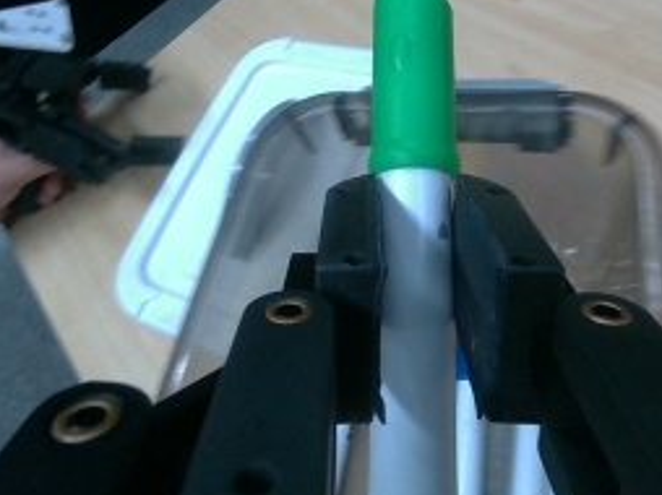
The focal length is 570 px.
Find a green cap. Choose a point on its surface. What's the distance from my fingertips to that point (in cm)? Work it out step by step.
Where the fingertips would meet: at (403, 233), depth ≈ 11.2 cm
Green cap: at (415, 69), depth ≈ 11.8 cm
Forward = object depth - fingertip depth = 11.8 - 11.2 = 0.6 cm
Right of the fingertips ≈ 0.3 cm
Down from the fingertips ≈ -3.4 cm
Total distance = sqrt(forward^2 + right^2 + down^2) = sqrt(0.6^2 + 0.3^2 + (-3.4)^2) = 3.5 cm
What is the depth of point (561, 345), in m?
0.07
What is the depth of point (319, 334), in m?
0.07
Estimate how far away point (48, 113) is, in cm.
38.9
